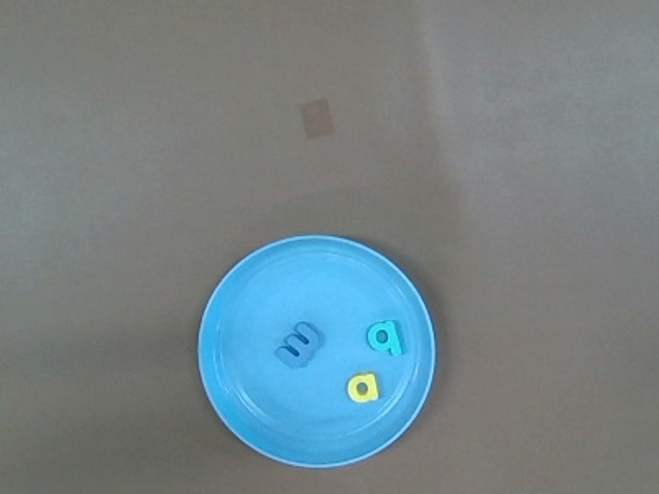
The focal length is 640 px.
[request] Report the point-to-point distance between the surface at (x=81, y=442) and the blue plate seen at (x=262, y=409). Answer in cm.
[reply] Looks like 17.1 cm.
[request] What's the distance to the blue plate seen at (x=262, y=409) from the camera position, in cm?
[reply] About 55.2 cm.
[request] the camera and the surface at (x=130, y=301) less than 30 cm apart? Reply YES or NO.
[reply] NO.
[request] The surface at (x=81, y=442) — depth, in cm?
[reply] That's 57.8 cm.
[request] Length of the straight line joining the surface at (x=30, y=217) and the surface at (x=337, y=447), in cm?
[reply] roughly 33.3 cm
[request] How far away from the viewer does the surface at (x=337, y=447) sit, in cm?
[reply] Looks like 54.2 cm.
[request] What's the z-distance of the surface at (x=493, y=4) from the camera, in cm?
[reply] It's 52.2 cm away.
